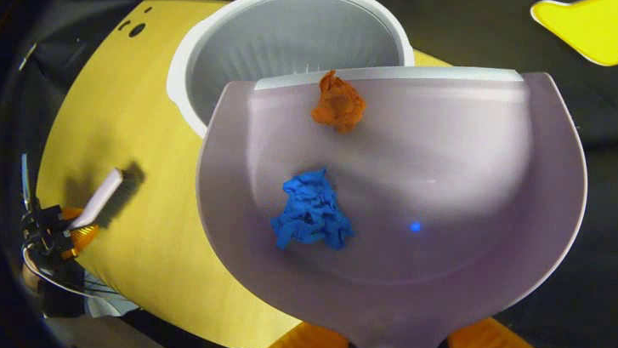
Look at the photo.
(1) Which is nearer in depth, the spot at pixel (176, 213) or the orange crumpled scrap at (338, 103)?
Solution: The orange crumpled scrap at (338, 103)
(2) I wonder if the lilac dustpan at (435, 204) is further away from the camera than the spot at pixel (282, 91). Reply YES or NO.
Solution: NO
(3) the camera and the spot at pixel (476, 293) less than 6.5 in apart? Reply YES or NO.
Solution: YES
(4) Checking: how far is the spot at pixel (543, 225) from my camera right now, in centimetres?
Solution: 9.2 cm
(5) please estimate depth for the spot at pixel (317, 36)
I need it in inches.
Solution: 12.3 in
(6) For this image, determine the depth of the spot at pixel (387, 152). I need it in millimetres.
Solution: 152 mm
